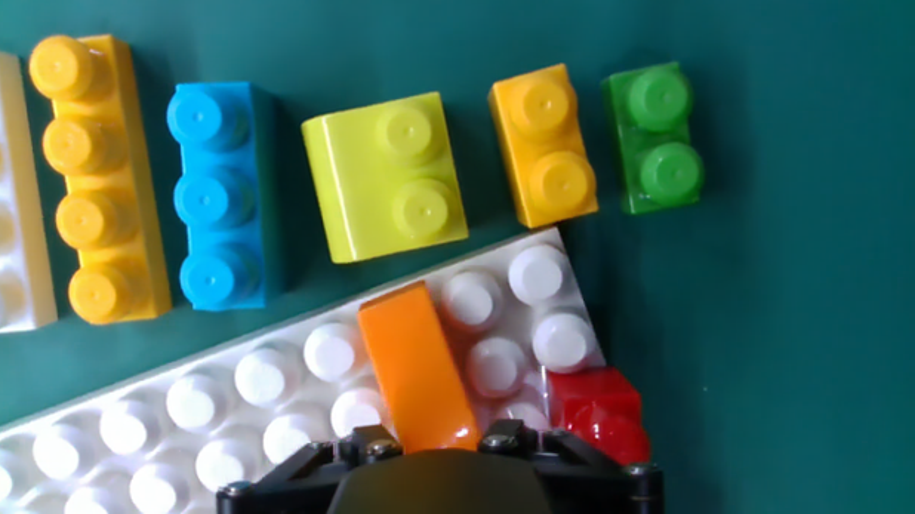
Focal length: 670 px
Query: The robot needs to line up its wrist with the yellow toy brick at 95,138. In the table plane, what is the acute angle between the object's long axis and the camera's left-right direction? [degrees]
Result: 83
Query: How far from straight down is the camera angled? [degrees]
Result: 6
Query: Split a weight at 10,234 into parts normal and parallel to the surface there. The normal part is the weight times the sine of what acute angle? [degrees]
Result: 26
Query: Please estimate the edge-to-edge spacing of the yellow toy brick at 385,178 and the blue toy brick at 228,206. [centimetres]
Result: 2
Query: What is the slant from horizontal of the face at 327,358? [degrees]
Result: 6
